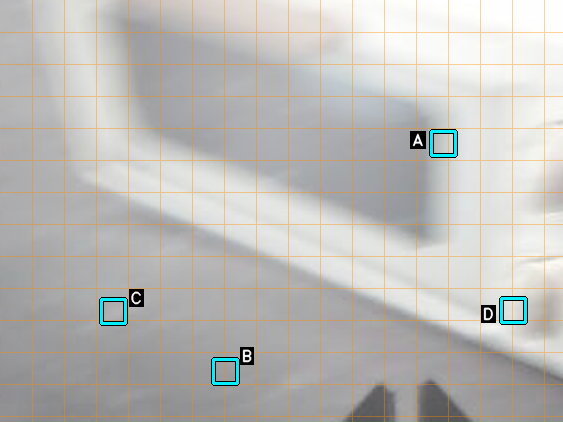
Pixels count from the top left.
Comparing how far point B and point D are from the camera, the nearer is point D.
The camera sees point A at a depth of 369 millimetres.
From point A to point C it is 240 millimetres.
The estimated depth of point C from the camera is 512 millimetres.
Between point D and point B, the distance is 163 millimetres.
